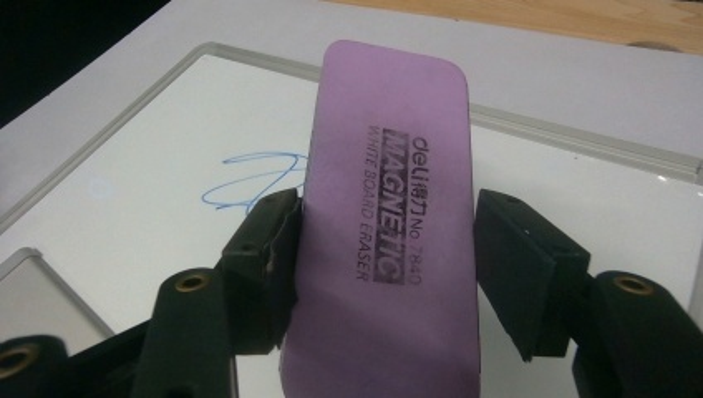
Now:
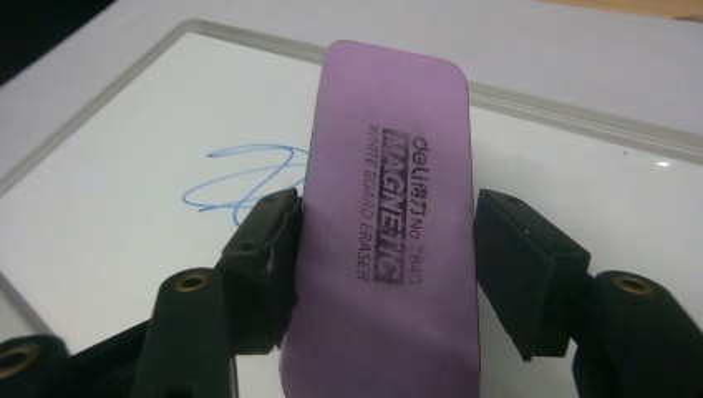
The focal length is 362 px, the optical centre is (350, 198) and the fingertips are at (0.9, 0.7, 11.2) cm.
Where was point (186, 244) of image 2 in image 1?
[203, 239]
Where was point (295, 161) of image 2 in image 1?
[299, 166]
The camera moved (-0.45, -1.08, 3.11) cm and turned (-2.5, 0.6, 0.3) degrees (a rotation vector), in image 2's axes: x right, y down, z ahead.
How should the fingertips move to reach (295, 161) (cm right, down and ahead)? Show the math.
Same point in image 1: (299, 166)
Lens distortion: small
With the camera's turn undone = (299, 166) rotated by (2.5, -0.6, -0.3) degrees = (295, 150)
Disparity in y = 150 − 161 = -11 px
Pixels from centre = 150 − 198 = -48 px
Depth = (focal length × move down − pixels from centre × move ahead) ÷ disparity = (362 × (-1.08) − (-48) × 3.11) ÷ (-11) = (-390.96 − (-149.28)) ÷ (-11) = -241.68 ÷ (-11) = 22.0 cm
Right of the camera = (x − centre x) × depth ÷ focal length = (295 − 350) × 22.0 ÷ 362 = -3.3 cm
Down from the camera = (y − centre y) × depth ÷ focal length = (161 − 198) × 22.0 ÷ 362 = -2.2 cm
Offset = (right, down, depth) − fingertips = (-3.3, -2.2, 22.0) − (0.9, 0.7, 11.2) = (-4.2, -2.9, 10.8) cm
Would closing now pinch that exact spot? no
